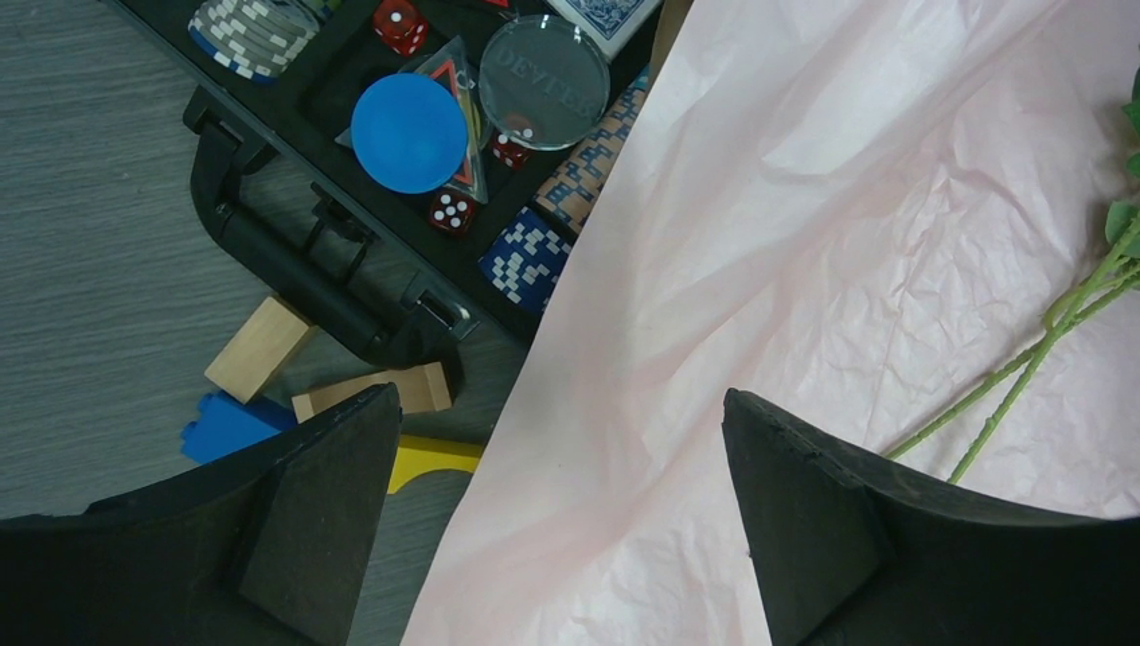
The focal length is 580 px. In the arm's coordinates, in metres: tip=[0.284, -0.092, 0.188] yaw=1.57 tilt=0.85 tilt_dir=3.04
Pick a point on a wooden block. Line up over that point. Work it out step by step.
Wooden block: at (274, 333)
Where the gripper would land: (543, 375)
Gap right in the picture ≈ -0.123 m
Gap up in the picture ≈ 0.011 m
Picture right, in the arm's axes = (cos(yaw), sin(yaw)) = (cos(1.57), sin(1.57)) = (0.001, 1.000)
Picture up, in the arm's axes = (-sin(yaw), cos(yaw)) = (-1.000, 0.001)
Move = gap right · picture right + gap up · picture up = -0.123 · (0.001, 1.000) + 0.011 · (-1.000, 0.001) = (-0.011, -0.123) m
New position = tip + move = (0.284, -0.092) + (-0.011, -0.123) = (0.273, -0.215) m
Length of the move = √((-0.011)² + (-0.123)²) = 0.123 m
Lined up before moving (within 0.02 m)? 0.123 ≥ 0.02, so no
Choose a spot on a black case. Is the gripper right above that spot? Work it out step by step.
Black case: at (254, 121)
Where the gripper would land: (543, 375)
Gap right in the picture ≈ -0.118 m
Gap up in the picture ≈ 0.103 m
Picture right, in the arm's axes = (cos(yaw), sin(yaw)) = (cos(1.57), sin(1.57)) = (0.001, 1.000)
Picture up, in the arm's axes = (-sin(yaw), cos(yaw)) = (-1.000, 0.001)
Move = gap right · picture right + gap up · picture up = -0.118 · (0.001, 1.000) + 0.103 · (-1.000, 0.001) = (-0.103, -0.118) m
New position = tip + move = (0.284, -0.092) + (-0.103, -0.118) = (0.181, -0.210) m
Length of the move = √((-0.103)² + (-0.118)²) = 0.157 m
Lined up (within 0.02 m)? 0.157 ≥ 0.02, so no
